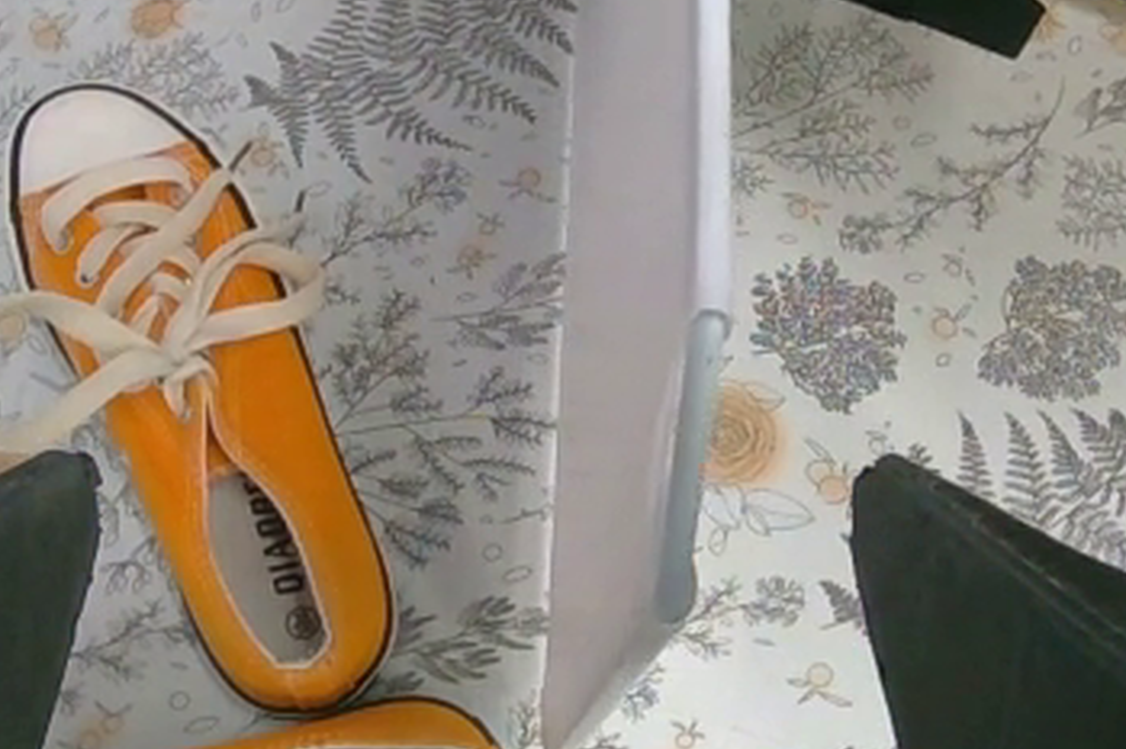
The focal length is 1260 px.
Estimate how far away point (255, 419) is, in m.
0.41
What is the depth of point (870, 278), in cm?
48.5
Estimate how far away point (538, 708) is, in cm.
42.0
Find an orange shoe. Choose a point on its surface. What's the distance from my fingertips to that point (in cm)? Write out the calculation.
Where the fingertips would meet: pixel (469, 483), depth ≈ 14.9 cm
Orange shoe: pixel (175, 300), depth ≈ 41.6 cm
Forward = object depth − fingertip depth = 41.6 − 14.9 = 26.7 cm
Right of the fingertips ≈ -10.4 cm
Down from the fingertips ≈ -2.7 cm
Straight-line distance = √(forward² + right² + down²) = √(26.7² + (-10.4)² + (-2.7)²) = 28.8 cm
